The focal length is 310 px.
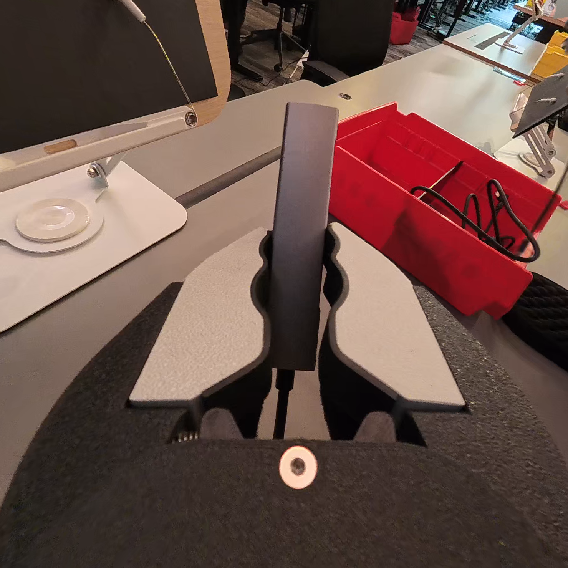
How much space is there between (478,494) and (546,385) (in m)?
0.40

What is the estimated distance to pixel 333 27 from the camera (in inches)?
42.67

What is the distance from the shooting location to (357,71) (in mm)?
1269

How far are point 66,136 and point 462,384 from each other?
0.26m

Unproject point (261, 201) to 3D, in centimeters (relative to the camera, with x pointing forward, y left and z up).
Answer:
(41.9, 2.9, 11.9)

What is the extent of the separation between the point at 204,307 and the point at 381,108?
479 millimetres

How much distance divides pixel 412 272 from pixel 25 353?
393 millimetres

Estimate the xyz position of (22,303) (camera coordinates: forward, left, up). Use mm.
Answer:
(281, 221, -13)

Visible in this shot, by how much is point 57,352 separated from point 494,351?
1.417 ft

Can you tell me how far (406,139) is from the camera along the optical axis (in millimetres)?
476

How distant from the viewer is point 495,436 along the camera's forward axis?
0.06 metres

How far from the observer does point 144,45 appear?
218mm

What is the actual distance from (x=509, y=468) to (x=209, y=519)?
0.05 metres

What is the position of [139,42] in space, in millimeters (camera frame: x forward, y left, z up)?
(215, 106, 179)

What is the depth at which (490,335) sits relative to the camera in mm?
363

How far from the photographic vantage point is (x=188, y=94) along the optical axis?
0.847ft

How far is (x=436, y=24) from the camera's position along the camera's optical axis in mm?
4372

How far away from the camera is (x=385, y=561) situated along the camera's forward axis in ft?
0.14
